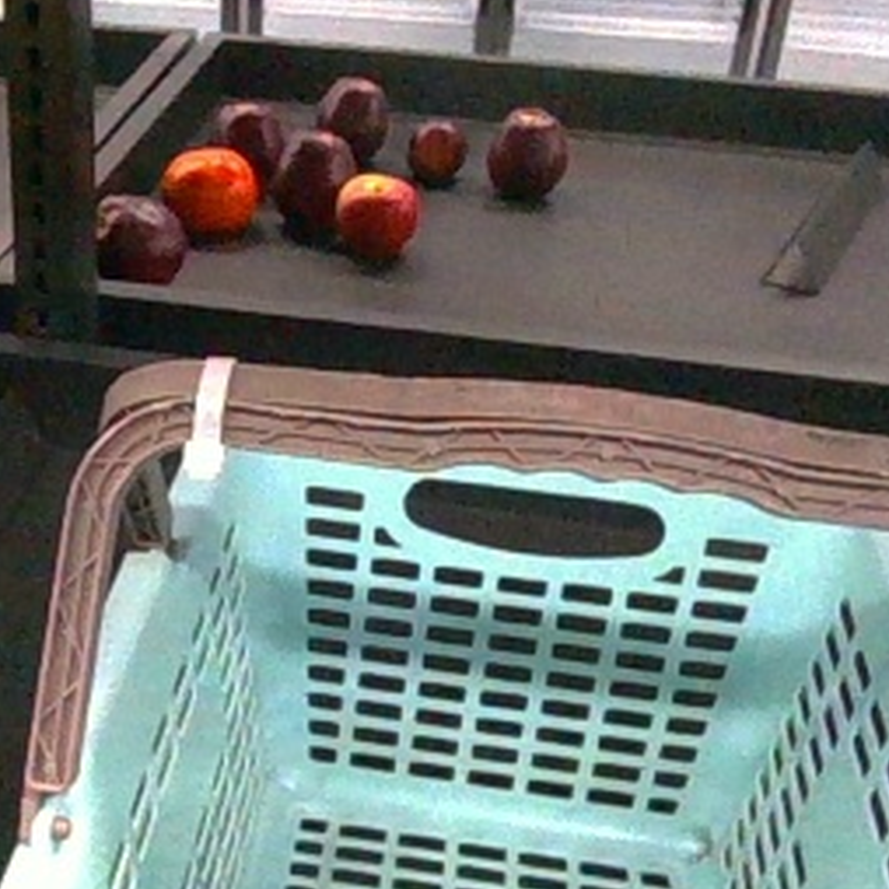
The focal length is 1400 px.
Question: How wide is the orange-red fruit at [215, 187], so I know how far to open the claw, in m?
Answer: 0.087 m.

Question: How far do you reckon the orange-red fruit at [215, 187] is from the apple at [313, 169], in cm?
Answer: 9.2 cm.

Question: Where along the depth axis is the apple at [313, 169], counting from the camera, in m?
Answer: 1.254 m.

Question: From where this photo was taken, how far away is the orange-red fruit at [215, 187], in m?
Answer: 1.235 m.

